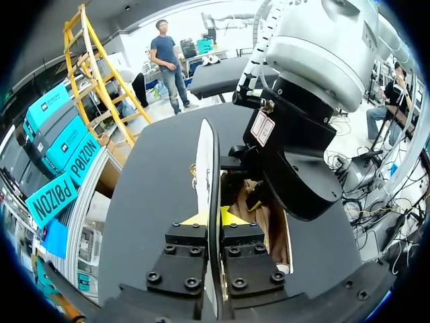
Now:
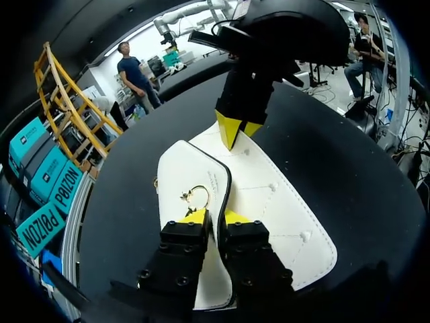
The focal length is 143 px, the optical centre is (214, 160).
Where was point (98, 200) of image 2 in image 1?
[128, 191]
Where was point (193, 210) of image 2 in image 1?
hidden
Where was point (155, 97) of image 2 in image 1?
[182, 81]
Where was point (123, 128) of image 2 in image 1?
[143, 103]
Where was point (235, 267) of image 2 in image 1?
on the gripper
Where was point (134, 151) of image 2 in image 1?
[169, 156]
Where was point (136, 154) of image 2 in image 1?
[173, 161]
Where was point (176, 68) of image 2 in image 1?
[209, 61]
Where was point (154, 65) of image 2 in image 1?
[186, 46]
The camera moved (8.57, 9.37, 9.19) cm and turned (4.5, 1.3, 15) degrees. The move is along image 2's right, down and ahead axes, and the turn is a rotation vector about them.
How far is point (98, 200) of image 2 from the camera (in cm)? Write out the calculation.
In image 1: (128, 191)
Lens distortion: too large to triangulate
Depth ~ 31.2 cm
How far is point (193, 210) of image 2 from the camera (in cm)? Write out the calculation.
In image 1: hidden, so can't triangulate
Depth ~ 13.3 cm
